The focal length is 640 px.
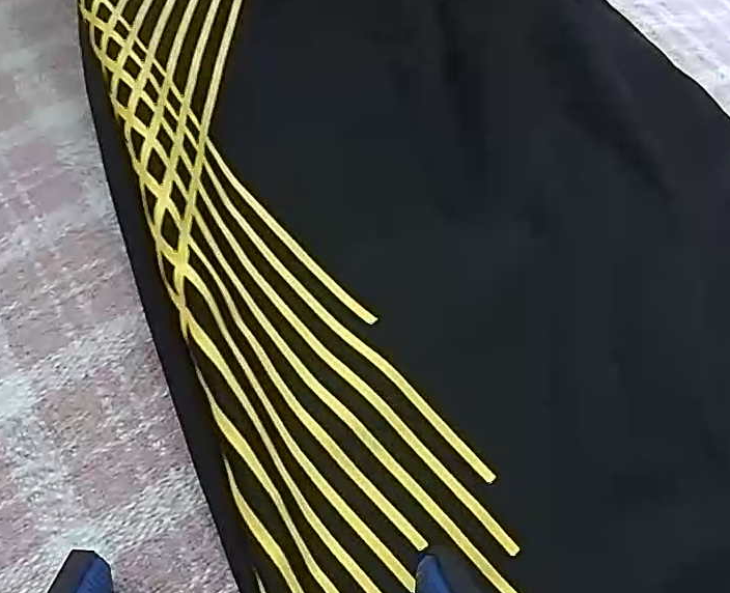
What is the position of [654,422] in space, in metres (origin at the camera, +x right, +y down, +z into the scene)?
(0.068, 0.026, 0.134)

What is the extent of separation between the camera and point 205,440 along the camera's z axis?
0.118 meters

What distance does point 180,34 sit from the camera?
0.165 metres

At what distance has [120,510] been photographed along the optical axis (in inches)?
4.33

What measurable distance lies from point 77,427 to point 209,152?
72 mm

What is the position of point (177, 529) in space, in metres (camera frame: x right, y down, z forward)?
(-0.035, 0.044, 0.110)

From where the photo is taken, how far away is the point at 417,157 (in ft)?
0.526

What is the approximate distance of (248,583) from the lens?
0.348 feet

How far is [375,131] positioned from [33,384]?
0.340 ft

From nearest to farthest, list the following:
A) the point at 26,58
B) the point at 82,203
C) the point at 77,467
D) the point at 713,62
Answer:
the point at 77,467 → the point at 82,203 → the point at 26,58 → the point at 713,62

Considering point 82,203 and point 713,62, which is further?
point 713,62

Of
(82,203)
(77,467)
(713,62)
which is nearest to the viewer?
(77,467)

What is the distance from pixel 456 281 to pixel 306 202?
0.128 ft

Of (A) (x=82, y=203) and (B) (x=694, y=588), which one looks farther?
(A) (x=82, y=203)

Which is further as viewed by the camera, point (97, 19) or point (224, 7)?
point (224, 7)

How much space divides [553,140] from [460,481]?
0.327 ft

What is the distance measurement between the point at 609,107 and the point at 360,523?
142 mm

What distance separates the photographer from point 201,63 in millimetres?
163

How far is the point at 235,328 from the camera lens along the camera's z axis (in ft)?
0.422

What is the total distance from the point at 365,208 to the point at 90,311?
67mm

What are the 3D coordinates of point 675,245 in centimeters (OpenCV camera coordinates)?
(8.6, -1.7, 16.1)

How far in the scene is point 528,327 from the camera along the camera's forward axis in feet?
0.464

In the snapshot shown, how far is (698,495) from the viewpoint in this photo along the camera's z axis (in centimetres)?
12.7
